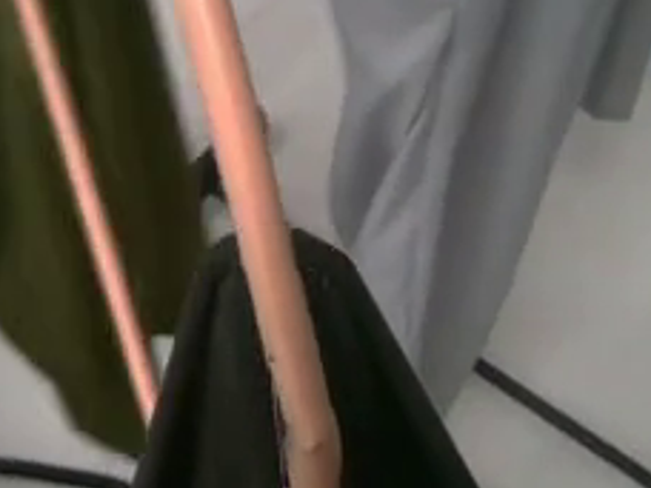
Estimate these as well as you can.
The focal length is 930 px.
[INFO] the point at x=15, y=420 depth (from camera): 42.2 inches
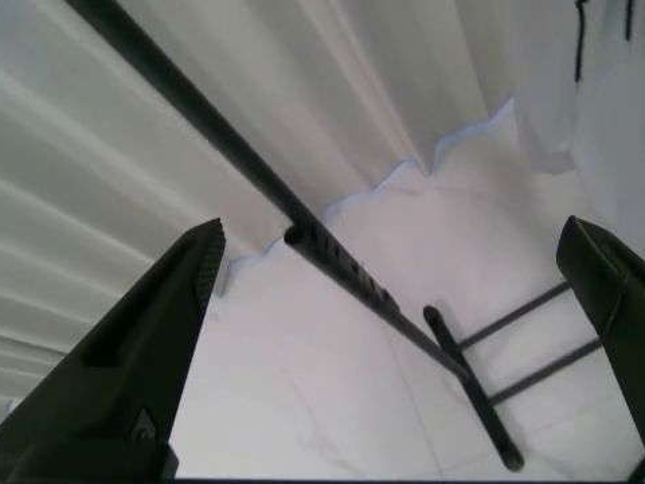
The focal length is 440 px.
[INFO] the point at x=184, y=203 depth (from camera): 48.1 inches
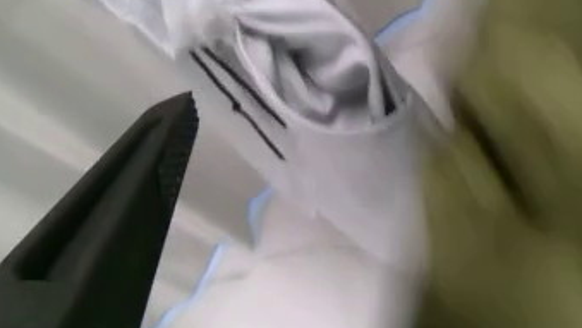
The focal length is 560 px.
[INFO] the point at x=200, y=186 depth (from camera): 51.7 inches
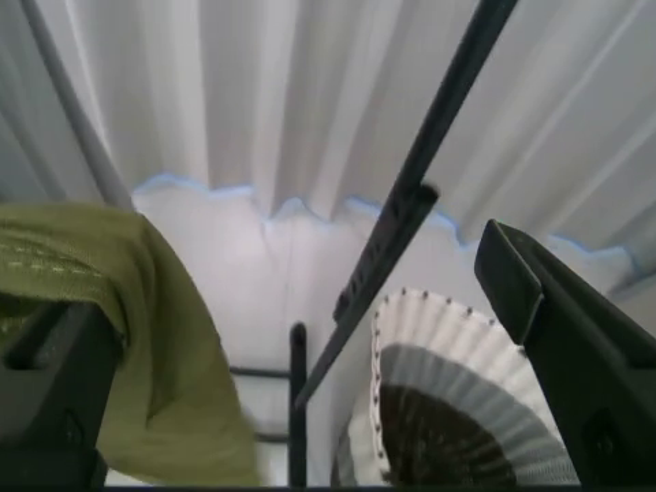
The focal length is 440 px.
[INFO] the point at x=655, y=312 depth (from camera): 48.4 inches
